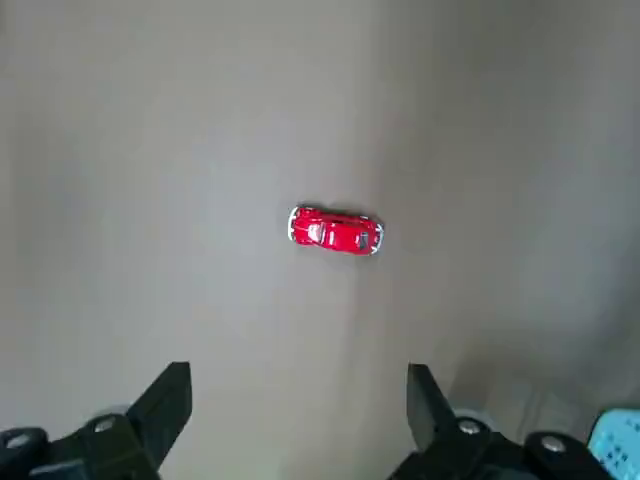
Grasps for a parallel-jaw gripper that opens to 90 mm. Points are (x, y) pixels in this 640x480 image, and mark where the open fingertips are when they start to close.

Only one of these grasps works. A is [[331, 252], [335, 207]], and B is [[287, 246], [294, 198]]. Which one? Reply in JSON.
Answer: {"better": "A", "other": "slips"}

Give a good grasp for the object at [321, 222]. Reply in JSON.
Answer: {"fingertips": [[330, 253], [338, 205]]}

